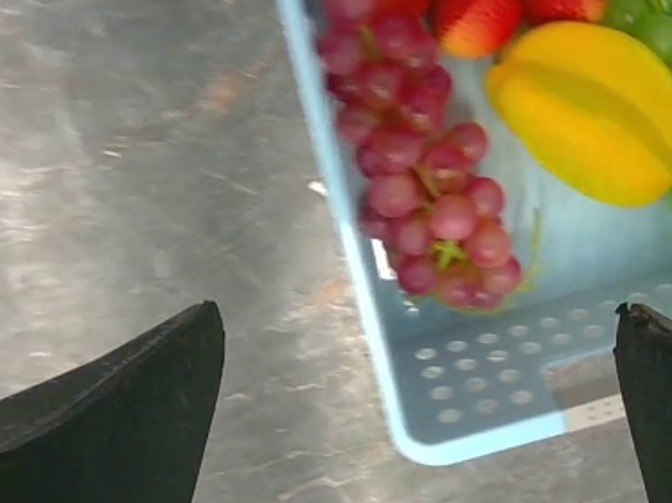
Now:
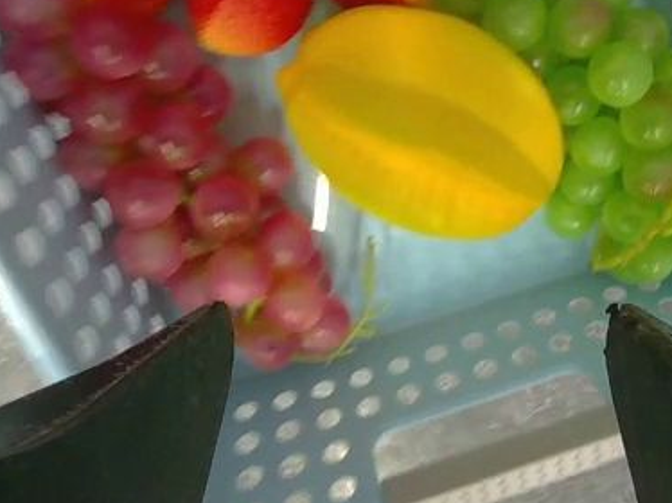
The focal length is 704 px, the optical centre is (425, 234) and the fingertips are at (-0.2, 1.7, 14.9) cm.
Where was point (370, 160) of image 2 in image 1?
[557, 130]
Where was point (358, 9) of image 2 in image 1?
[554, 23]
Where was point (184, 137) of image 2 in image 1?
[427, 108]
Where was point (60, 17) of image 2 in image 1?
[368, 14]
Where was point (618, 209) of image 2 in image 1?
out of view
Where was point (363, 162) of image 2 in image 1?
[552, 131]
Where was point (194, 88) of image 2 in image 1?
[434, 78]
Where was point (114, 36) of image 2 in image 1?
[401, 28]
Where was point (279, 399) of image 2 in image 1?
[452, 345]
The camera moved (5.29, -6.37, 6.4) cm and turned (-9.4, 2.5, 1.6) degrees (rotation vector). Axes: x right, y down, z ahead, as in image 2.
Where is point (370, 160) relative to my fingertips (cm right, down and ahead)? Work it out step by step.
Same point in image 1: (557, 130)
Lens distortion: small
Without the rotation = (557, 130) rotated by (9.4, -2.5, -1.6) degrees = (525, 6)
Parallax in x = 525 - 370 = 155 px
Pixels from centre = 525 - 425 = 100 px
Depth = (focal length × move right - pixels from centre × move ahead) / parallax = (704 × 5.29 - 100 × 6.4) / 155 = (3724.16 - 640) / 155 = 3084.16 / 155 = 19.9 cm
Right of the camera = (x - centre x) × depth / focal length = (370 - 425) × 19.9 / 704 = -1.6 cm
Down from the camera = (y - centre y) × depth / focal length = (160 - 234) × 19.9 / 704 = -2.1 cm
From the fingertips = (right, down, depth) - fingertips = (-1.6, -2.1, 19.9) - (-0.2, 1.7, 14.9) = (-1.4, -3.8, 5.0) cm
Between the fingers? no
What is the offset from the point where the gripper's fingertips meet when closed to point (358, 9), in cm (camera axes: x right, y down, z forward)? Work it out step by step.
Same point in image 1: (554, 23)
Lens distortion: small
Without the rotation = (554, 23) rotated by (9.4, -2.5, -1.6) degrees = (522, -112)
Parallax in x = 522 - 358 = 164 px
Pixels from centre = 522 - 425 = 97 px
Depth = (focal length × move right - pixels from centre × move ahead) / parallax = (704 × 5.29 - 97 × 6.4) / 164 = (3724.16 - 620.8) / 164 = 3103.36 / 164 = 18.9 cm
Right of the camera = (x - centre x) × depth / focal length = (358 - 425) × 18.9 / 704 = -1.8 cm
Down from the camera = (y - centre y) × depth / focal length = (9 - 234) × 18.9 / 704 = -6.0 cm
From the fingertips = (right, down, depth) - fingertips = (-1.8, -6.0, 18.9) - (-0.2, 1.7, 14.9) = (-1.6, -7.7, 4.0) cm
Between the fingers? no
